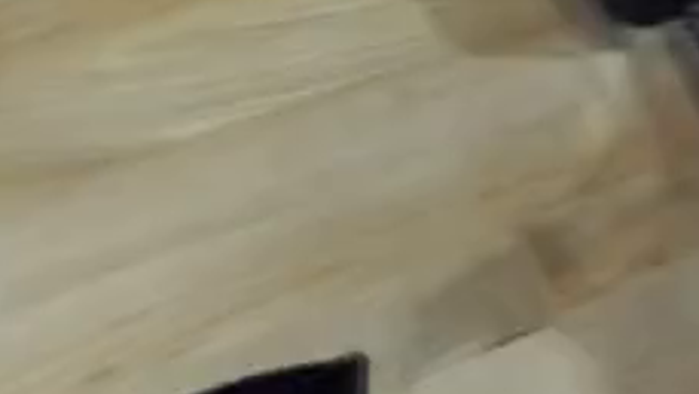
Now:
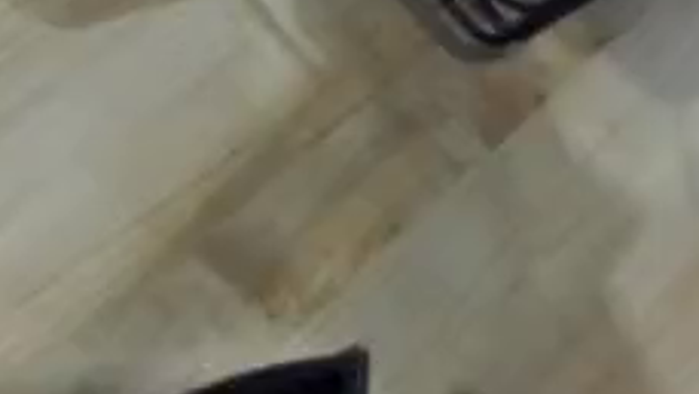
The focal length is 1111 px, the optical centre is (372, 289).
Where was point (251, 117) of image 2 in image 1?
[577, 150]
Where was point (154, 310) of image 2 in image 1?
[481, 258]
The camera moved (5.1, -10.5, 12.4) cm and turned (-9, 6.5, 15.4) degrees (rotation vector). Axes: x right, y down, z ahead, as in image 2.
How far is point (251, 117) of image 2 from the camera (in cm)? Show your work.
In image 1: (577, 150)
Lens distortion: small
Corrected for the turn = (577, 150) rotated by (9, -6.5, -15.4) degrees = (386, -62)
Parallax in y = -62 - 117 = -179 px
Pixels from centre = -62 - 289 = -351 px
Depth = (focal length × move down - pixels from centre × move ahead) / parallax = (1111 × (-10.5) - (-351) × 12.4) / (-179) = (-11665.5 - (-4352.4)) / (-179) = -7313.1 / (-179) = 40.9 cm
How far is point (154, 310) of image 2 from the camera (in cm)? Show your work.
In image 1: (481, 258)
Lens distortion: small
Corrected for the turn = (481, 258) rotated by (9, -6.5, -15.4) degrees = (321, 72)
Parallax in y = 72 - 310 = -238 px
Pixels from centre = 72 - 289 = -217 px
Depth = (focal length × move down - pixels from centre × move ahead) / parallax = (1111 × (-10.5) - (-217) × 12.4) / (-238) = (-11665.5 - (-2690.8)) / (-238) = -8974.7 / (-238) = 37.7 cm
